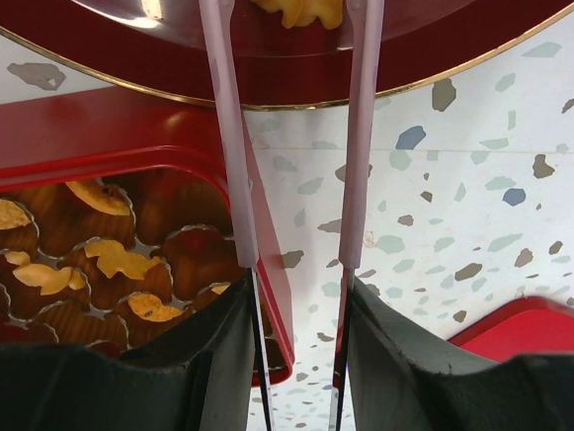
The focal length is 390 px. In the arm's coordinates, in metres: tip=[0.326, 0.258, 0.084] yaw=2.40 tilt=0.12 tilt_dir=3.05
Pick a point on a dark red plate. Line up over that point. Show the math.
Dark red plate: pixel (133, 37)
Spot straight below the gripper: (287, 165)
Error right in the image ≈ -0.056 m
Error up in the image ≈ 0.067 m
Image right, in the arm's axes = (cos(yaw), sin(yaw)) = (cos(2.40), sin(2.40)) = (-0.737, 0.675)
Image up, in the arm's axes = (-sin(yaw), cos(yaw)) = (-0.675, -0.737)
Move = error right × image right + error up × image up = -0.056 × (-0.737, 0.675) + 0.067 × (-0.675, -0.737) = (-0.004, -0.087) m
Goal = tip + move = (0.326, 0.258) + (-0.004, -0.087) = (0.322, 0.171) m
Distance to move = √((-0.004)² + (-0.087)²) = 0.087 m
Lined up before moving (within 0.02 m)? 0.087 ≥ 0.02, so no
